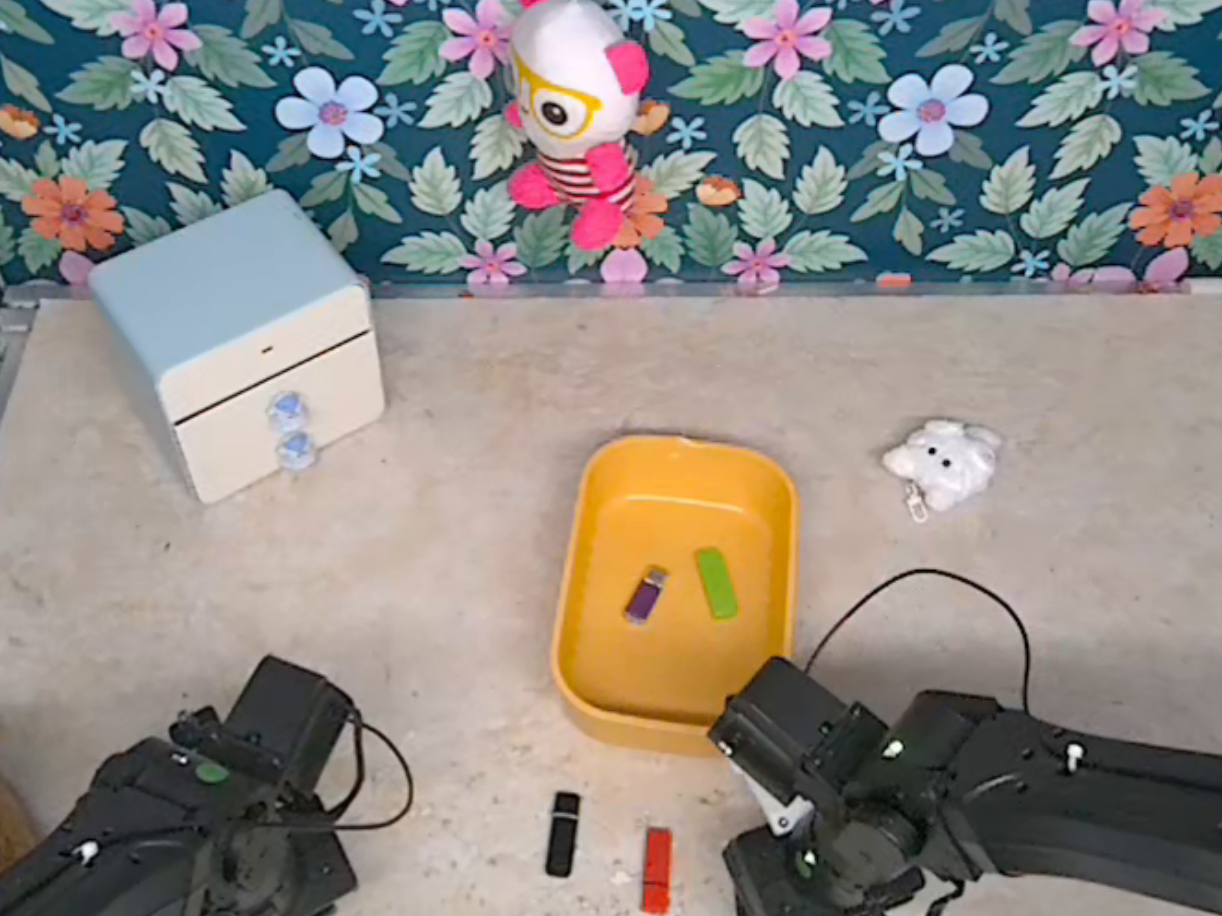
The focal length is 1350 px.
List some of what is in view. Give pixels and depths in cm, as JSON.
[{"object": "pink white doll toy", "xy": [579, 74], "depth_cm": 97.9}, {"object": "white plush sheep toy", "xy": [948, 467], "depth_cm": 106.5}]
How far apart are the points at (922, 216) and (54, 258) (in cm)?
79.2
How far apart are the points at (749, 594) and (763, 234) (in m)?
0.362
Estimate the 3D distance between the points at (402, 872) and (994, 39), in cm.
77.3
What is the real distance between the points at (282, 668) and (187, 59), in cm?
57.2
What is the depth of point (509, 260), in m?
1.242
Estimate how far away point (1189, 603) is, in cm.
103.0
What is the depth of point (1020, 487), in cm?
110.5
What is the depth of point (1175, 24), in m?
1.067
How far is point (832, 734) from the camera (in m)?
0.708
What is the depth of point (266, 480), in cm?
108.9
